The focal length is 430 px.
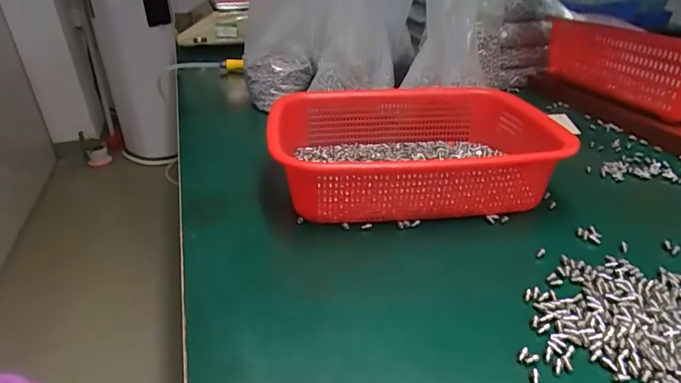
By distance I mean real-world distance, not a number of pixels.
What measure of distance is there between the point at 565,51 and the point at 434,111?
289mm

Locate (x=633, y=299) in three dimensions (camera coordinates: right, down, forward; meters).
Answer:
(0.213, 0.079, 0.311)

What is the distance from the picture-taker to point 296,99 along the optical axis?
1.692ft

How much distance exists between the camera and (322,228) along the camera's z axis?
407mm

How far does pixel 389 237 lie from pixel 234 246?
0.14m

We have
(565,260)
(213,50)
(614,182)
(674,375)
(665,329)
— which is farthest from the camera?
(213,50)

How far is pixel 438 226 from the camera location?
40.5 centimetres

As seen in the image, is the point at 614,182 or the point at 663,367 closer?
the point at 663,367

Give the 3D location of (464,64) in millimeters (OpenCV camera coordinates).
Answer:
(162, -167, 559)

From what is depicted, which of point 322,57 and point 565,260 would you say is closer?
point 565,260

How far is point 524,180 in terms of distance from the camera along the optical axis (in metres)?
0.39

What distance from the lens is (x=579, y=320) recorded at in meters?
0.29

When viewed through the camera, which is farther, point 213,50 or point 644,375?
point 213,50

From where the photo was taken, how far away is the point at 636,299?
311 millimetres

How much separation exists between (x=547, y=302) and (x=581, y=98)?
1.537ft

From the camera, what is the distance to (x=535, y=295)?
1.035 feet

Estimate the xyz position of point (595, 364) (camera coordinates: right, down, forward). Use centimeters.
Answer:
(16.0, 10.9, 26.9)

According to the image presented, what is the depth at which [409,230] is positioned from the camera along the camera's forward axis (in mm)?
401

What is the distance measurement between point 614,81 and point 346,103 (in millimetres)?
392

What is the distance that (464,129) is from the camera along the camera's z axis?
1.796ft

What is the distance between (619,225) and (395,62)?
0.47m

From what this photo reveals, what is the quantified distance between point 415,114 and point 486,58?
20.2 cm

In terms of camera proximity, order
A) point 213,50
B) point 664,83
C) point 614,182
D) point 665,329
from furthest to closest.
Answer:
1. point 213,50
2. point 664,83
3. point 614,182
4. point 665,329
